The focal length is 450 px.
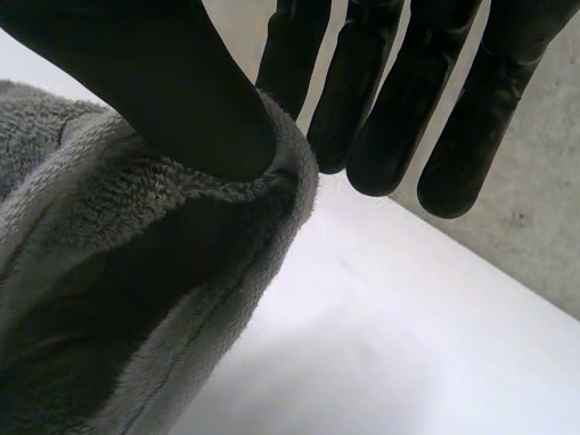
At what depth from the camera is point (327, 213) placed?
531mm

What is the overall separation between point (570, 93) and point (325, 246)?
0.355 metres

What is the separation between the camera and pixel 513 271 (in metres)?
0.588

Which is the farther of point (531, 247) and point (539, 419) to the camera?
point (531, 247)

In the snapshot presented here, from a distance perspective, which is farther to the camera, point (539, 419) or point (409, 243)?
point (409, 243)

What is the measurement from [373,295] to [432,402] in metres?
0.113

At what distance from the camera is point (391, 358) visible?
0.333 m

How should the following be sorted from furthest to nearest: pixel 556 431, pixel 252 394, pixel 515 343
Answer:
pixel 515 343 → pixel 556 431 → pixel 252 394

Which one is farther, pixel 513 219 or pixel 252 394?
pixel 513 219

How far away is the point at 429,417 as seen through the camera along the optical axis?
296 mm

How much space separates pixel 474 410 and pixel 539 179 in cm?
35.1

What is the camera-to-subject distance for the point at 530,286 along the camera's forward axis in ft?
1.894

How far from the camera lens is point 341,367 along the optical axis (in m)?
0.307

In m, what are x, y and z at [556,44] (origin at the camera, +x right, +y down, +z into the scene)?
(0.322, -0.208, 0.518)

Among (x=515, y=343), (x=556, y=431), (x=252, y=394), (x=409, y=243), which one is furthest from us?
(x=409, y=243)

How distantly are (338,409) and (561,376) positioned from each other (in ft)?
0.866

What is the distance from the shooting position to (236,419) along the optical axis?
0.243 meters

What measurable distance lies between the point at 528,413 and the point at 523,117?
36.8 cm

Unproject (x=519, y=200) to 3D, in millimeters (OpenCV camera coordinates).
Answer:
(299, -22, 571)

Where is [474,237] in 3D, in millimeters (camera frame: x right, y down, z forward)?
(256, 28, 612)

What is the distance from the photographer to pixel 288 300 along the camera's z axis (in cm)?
35.1

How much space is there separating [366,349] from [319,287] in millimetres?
69

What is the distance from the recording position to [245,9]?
789mm
